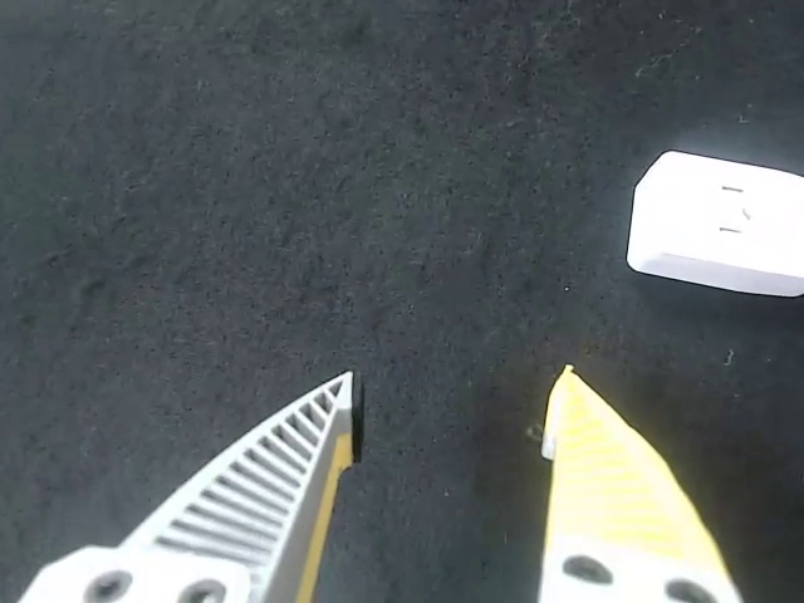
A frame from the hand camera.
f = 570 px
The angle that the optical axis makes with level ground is 73 degrees.
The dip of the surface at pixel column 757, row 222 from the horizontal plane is 11 degrees.
